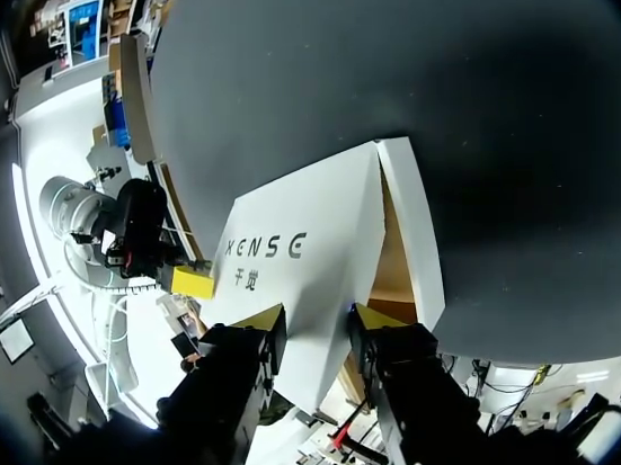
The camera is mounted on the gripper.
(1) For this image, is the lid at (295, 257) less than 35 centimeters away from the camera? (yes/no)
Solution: Yes
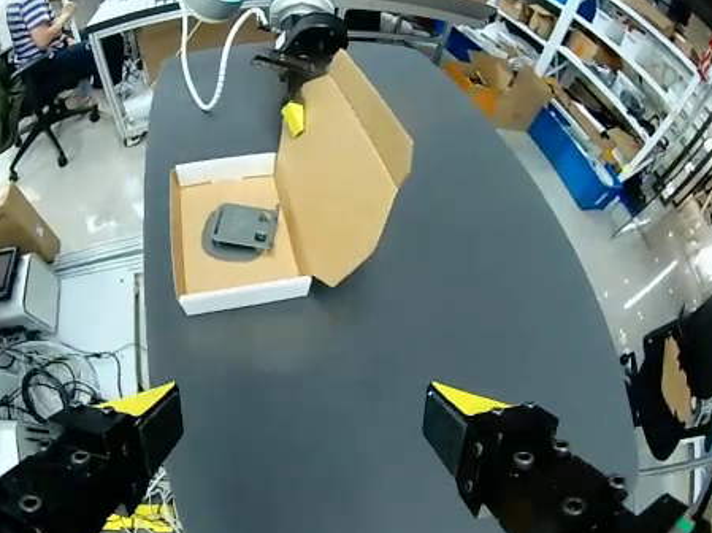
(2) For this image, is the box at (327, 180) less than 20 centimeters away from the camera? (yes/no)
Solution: No
